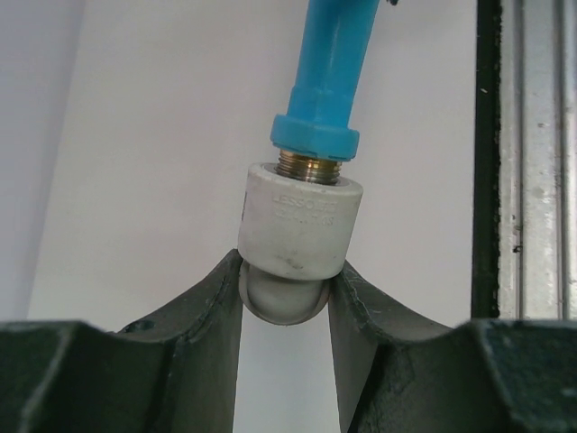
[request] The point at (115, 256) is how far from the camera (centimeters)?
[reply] 52.7 cm
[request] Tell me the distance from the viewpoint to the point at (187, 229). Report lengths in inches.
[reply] 18.6 in
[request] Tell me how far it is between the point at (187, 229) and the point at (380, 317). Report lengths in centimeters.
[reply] 42.5 cm
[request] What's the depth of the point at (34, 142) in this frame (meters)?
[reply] 0.636 m
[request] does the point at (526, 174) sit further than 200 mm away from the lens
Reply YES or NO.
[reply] YES
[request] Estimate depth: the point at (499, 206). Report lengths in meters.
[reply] 0.315 m
